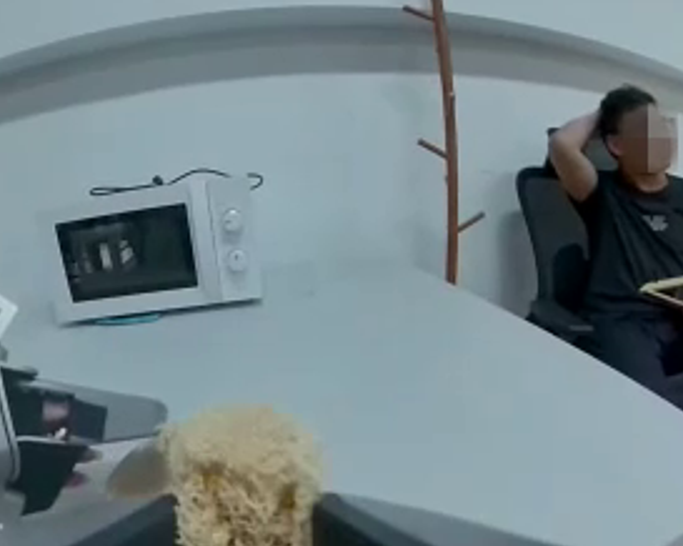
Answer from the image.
Taking the spot at (431, 366) as the closer one, how much farther is the spot at (509, 36)? [inches] Just the number. Answer: 30.7
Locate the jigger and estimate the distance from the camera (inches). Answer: no jigger visible
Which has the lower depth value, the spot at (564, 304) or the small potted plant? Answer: not in view
The scrubber is how far from the camera? [inches] Just the number. Answer: 3.6
